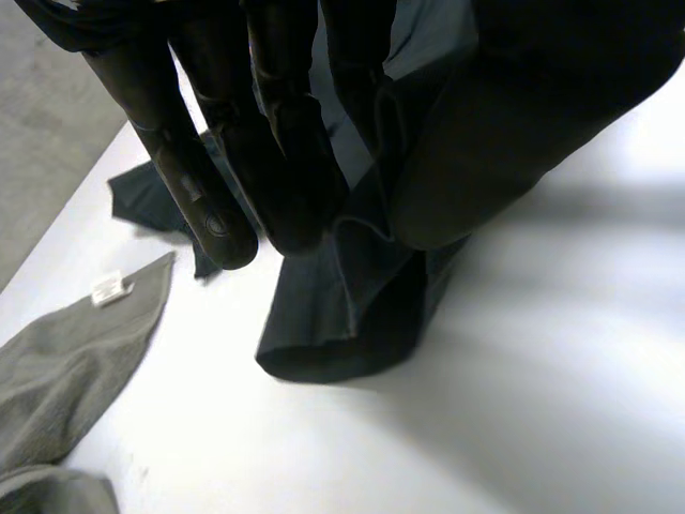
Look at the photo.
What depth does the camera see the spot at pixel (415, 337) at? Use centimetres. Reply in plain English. The spot at pixel (415, 337) is at a depth of 24.6 centimetres.
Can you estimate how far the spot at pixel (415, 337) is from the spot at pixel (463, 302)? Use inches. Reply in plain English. The segment joining the spot at pixel (463, 302) and the spot at pixel (415, 337) has a length of 1.4 inches.
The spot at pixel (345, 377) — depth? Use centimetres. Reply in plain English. The distance between the lens and the spot at pixel (345, 377) is 25.9 centimetres.
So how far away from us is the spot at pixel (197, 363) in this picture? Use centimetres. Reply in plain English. Measured from the camera, the spot at pixel (197, 363) is 33.7 centimetres away.
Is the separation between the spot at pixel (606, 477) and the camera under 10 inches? Yes
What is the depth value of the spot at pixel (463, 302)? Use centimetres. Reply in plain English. Measured from the camera, the spot at pixel (463, 302) is 24.4 centimetres away.
